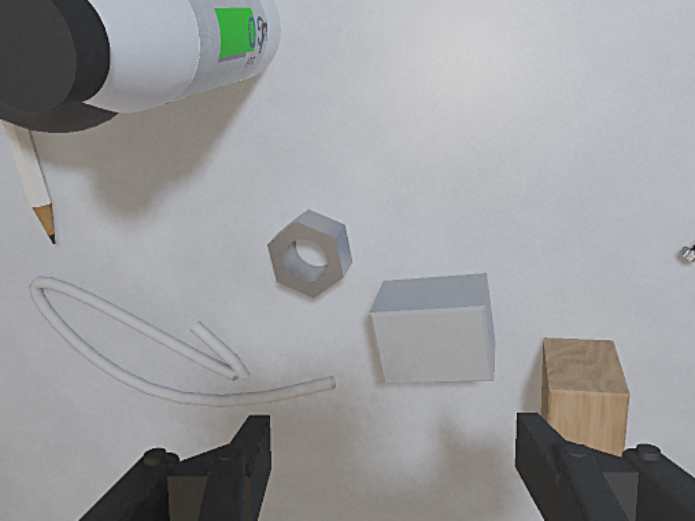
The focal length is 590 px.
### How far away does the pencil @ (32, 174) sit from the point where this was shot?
It's 28.5 centimeters away.

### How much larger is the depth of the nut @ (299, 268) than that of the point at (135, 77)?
I'd say 11.3 centimeters.

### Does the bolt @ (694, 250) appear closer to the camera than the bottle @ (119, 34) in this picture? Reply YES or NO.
NO

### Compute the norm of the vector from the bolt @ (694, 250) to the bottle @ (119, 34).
The distance is about 21.6 centimeters.

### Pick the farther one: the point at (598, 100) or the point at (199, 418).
The point at (199, 418) lies farther out.

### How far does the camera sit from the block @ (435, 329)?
23.7 centimeters or so.

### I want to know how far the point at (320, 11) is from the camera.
About 23.0 centimeters.

